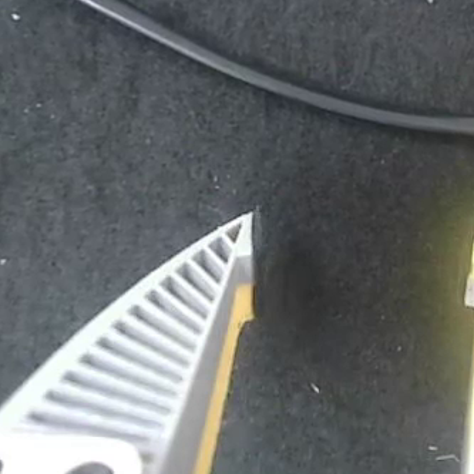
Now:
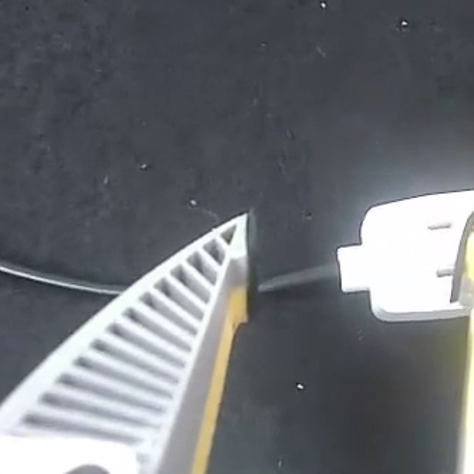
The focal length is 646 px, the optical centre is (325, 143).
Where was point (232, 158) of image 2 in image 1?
out of view
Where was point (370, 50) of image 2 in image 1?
out of view
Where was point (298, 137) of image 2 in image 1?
out of view
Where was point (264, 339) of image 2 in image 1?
out of view
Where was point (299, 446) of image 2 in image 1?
out of view
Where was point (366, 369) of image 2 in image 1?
out of view
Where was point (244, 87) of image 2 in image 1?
out of view
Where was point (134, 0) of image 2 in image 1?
out of view
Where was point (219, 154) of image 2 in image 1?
out of view
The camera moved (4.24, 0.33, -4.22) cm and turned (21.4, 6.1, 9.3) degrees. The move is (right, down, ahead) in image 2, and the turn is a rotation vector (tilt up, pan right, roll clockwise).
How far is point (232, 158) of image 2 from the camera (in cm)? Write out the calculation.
Same point in image 1: out of view, so can't triangulate
Depth by eye: about 18.4 cm
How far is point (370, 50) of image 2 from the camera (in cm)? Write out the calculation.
Same point in image 1: out of view, so can't triangulate
Depth by eye: about 20.2 cm
